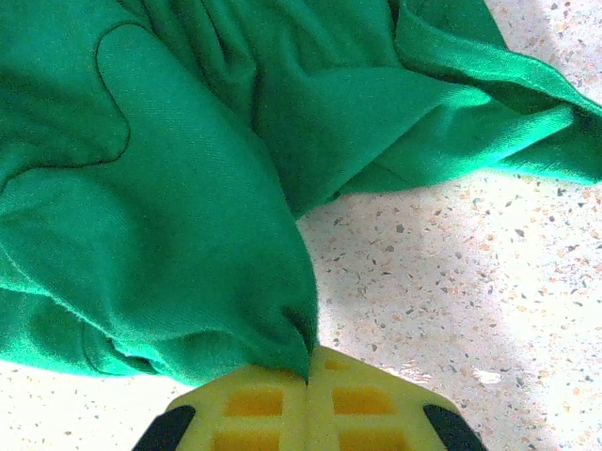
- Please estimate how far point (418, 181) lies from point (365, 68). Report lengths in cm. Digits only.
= 5.1
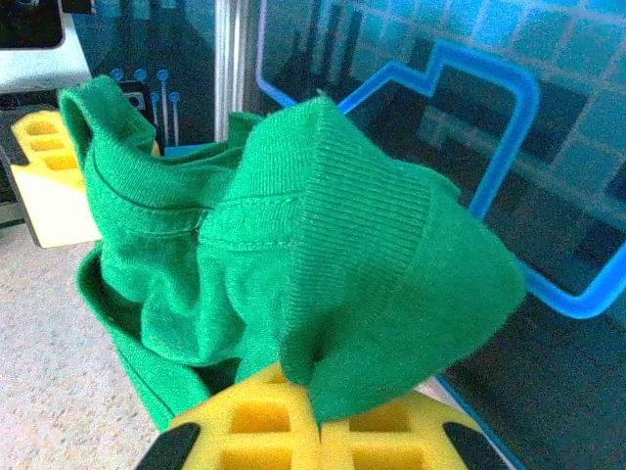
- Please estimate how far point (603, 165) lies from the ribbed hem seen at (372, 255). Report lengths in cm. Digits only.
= 27.6
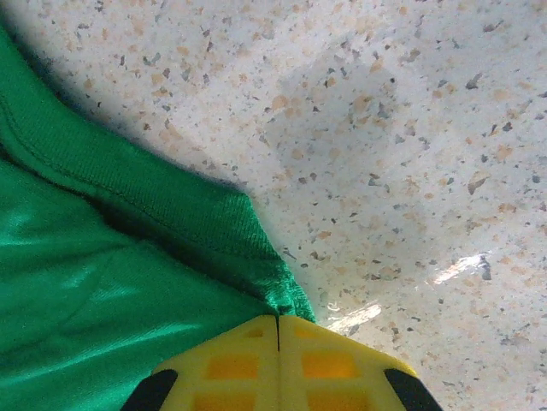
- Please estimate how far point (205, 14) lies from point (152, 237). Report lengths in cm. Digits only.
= 6.6
